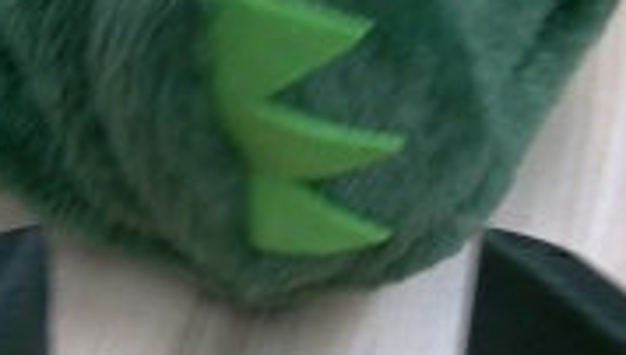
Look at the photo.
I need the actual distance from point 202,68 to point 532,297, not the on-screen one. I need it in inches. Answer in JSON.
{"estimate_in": 2.2}
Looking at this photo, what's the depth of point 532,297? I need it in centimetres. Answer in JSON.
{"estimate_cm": 9.0}
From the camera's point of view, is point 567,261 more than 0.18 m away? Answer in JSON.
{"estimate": false}
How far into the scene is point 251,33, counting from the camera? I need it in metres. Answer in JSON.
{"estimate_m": 0.112}
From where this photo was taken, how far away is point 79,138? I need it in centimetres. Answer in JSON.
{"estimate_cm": 12.9}
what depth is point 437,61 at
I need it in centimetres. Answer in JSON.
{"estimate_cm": 12.5}
